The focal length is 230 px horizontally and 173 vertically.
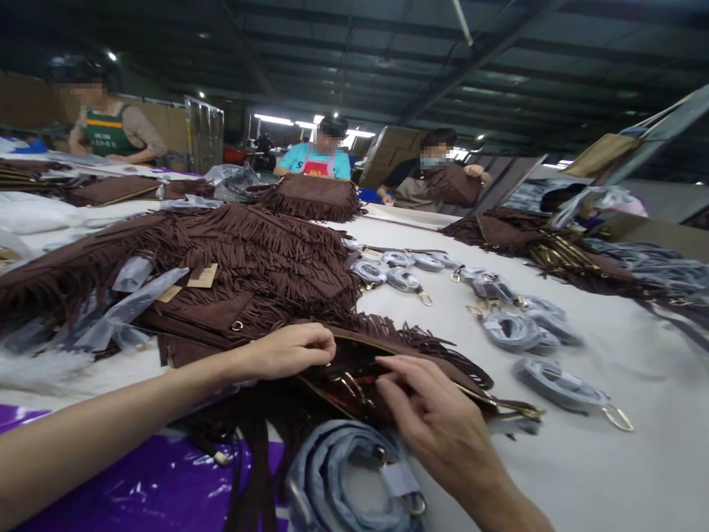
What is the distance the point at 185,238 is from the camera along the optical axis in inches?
14.36

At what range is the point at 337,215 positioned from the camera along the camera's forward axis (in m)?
1.024

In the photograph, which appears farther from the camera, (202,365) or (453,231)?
(453,231)

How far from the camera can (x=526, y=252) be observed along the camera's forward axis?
121.8 cm

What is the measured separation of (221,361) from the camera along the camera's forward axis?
0.636 ft

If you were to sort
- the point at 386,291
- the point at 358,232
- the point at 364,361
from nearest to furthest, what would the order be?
the point at 364,361, the point at 386,291, the point at 358,232

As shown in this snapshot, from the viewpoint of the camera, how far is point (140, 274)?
0.899ft

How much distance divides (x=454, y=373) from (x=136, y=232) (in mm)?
571

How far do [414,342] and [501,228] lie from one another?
3.506ft

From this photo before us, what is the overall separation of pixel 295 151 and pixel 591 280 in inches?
68.13

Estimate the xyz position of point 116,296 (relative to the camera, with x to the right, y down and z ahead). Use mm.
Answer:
(-352, 63, 268)

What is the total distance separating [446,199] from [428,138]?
2.170ft

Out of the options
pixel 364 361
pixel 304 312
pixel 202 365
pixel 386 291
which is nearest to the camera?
pixel 202 365

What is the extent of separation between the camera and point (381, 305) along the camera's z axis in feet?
1.798

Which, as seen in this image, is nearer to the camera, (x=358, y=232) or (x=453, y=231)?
(x=358, y=232)

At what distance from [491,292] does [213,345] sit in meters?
0.654

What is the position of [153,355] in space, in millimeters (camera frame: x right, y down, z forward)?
(-275, 169, 264)

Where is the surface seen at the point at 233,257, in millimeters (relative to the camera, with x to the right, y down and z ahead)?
(-229, -21, 400)

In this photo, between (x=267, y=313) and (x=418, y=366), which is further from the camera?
(x=267, y=313)

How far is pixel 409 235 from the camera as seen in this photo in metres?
1.133

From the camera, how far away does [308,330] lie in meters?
0.267

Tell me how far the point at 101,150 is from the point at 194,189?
3.508 feet

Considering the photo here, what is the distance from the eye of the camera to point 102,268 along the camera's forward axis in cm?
26.5
